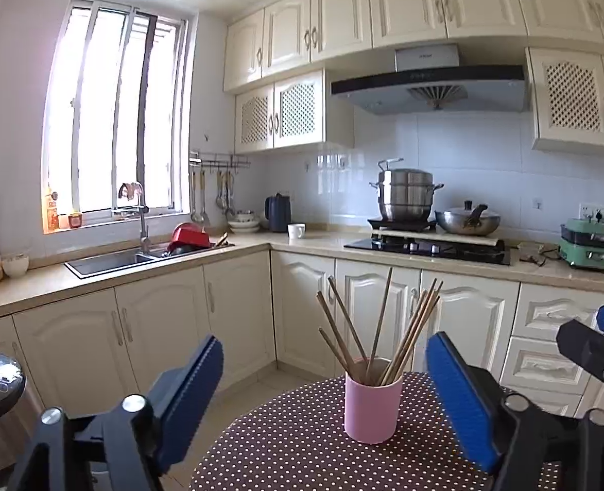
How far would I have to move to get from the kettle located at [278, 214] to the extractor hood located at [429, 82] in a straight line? approximately 1.23 metres
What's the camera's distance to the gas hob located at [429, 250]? approximately 1.30 metres
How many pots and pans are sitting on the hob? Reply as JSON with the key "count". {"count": 2}
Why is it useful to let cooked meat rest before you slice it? Resting helps the meat keep more of its juices when it is cut.
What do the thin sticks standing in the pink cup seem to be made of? Wood or bamboo
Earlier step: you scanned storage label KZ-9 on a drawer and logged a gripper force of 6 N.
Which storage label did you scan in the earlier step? KZ-9
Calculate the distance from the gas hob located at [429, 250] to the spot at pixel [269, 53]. approximately 1.50 metres
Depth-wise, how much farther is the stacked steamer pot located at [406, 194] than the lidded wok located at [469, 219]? approximately 0.24 metres
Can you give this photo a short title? Bright kitchen with a polka-dot table
